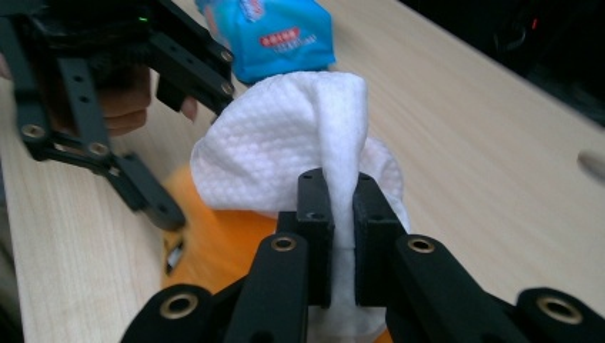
i need the depth for the wipe near (286, 143) approx. 11.0 cm
what depth is pixel (475, 157) at approx. 32.7 cm
Which of these is closer to the viewer: the orange toy near (214, 250) or pixel (515, 220)? the orange toy near (214, 250)
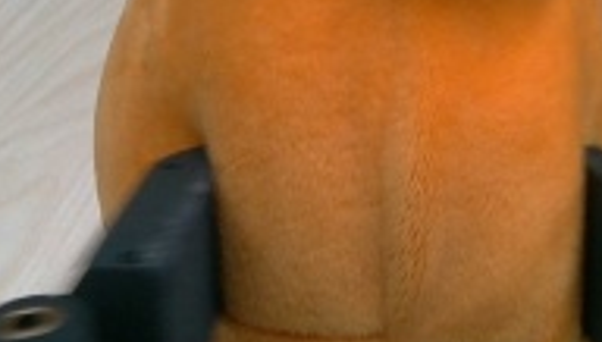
i need the depth for the toy near (390, 136) approx. 7.9 cm
what depth is pixel (108, 252) at approx. 7.0 cm
